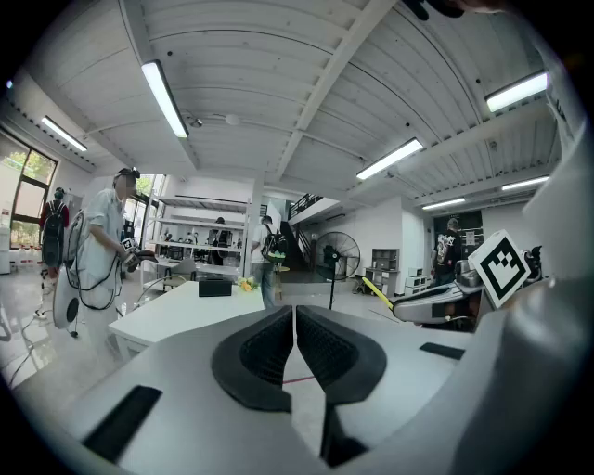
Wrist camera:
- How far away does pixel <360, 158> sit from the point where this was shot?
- 230.5 centimeters.
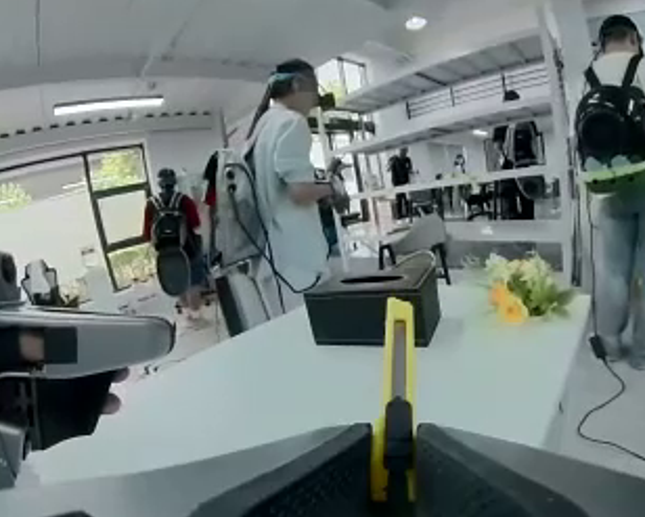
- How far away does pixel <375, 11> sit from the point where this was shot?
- 266.3 centimeters.
